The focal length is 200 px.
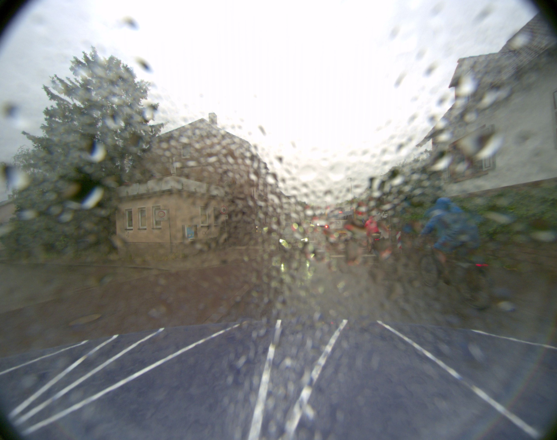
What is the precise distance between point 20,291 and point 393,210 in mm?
17516

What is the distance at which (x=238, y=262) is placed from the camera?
383 inches

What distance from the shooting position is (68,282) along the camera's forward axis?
8.24m

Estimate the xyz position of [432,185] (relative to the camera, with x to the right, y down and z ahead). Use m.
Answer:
(8.78, -2.13, 11.25)

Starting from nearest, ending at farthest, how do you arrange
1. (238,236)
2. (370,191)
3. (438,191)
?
1. (438,191)
2. (370,191)
3. (238,236)

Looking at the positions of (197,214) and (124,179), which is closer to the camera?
(197,214)

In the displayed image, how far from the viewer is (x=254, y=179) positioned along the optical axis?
57.2 feet

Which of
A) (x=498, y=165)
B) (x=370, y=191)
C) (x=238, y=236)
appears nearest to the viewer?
(x=498, y=165)

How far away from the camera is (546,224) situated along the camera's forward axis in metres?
4.50

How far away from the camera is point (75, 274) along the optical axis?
10.2 m

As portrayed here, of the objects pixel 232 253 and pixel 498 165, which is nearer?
pixel 498 165

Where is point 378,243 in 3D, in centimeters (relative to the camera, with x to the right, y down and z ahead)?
(422, 93, 831)

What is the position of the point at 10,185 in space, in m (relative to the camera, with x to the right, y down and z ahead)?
(-31.61, -4.31, 23.01)

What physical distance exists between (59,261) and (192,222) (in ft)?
46.2

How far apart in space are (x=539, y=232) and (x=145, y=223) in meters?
16.6

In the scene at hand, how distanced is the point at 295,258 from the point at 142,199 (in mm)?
10249

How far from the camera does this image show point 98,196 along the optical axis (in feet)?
47.3

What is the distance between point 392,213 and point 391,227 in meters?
1.29

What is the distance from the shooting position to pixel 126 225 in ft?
44.0

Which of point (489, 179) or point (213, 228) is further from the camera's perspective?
point (213, 228)

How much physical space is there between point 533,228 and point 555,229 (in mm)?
370

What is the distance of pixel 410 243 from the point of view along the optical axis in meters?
10.6

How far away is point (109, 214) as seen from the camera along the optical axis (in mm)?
14285
